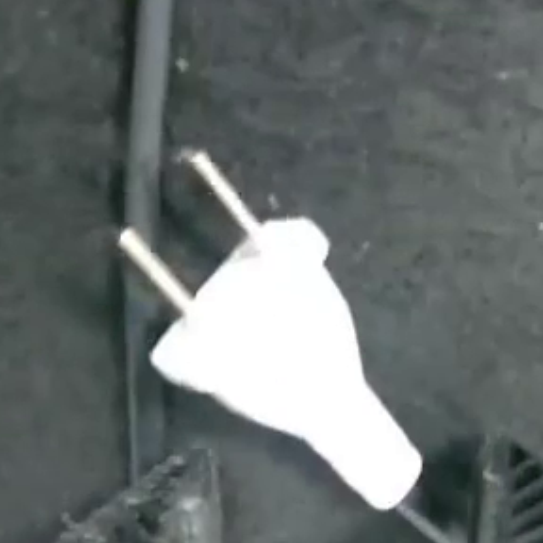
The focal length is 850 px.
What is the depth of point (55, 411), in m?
0.112
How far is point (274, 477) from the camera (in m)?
0.121
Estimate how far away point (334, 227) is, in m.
0.112
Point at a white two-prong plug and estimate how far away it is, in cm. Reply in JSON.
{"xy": [261, 340], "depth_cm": 10.9}
